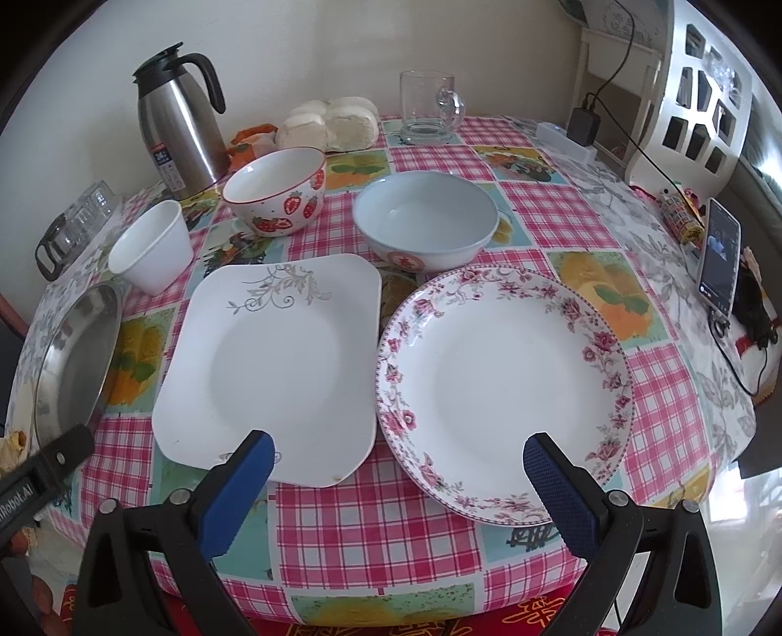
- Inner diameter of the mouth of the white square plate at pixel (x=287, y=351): 18.1cm
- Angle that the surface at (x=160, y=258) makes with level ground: 76 deg
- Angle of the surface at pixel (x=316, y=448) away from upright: 56 deg
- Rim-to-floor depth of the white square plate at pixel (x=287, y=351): 2.4cm
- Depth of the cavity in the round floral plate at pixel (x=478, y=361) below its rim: 2.6cm
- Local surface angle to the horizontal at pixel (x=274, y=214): 77 deg
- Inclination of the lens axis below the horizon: 56 deg
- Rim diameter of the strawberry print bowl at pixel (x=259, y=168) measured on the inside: 10.7cm
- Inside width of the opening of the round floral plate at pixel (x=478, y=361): 17.1cm
